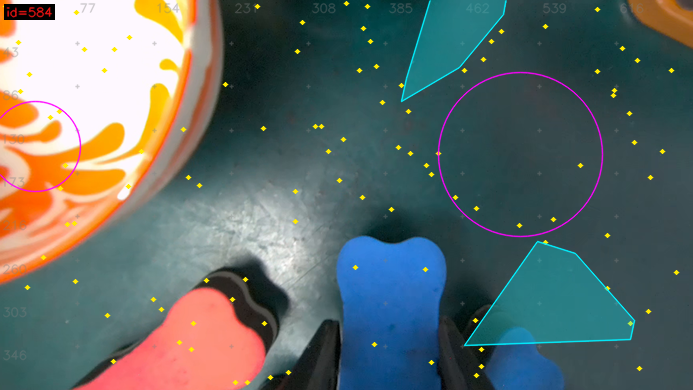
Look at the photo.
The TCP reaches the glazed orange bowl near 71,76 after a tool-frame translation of 110 millimeters to the left, 78 millimeters up and 36 millimeters forward.
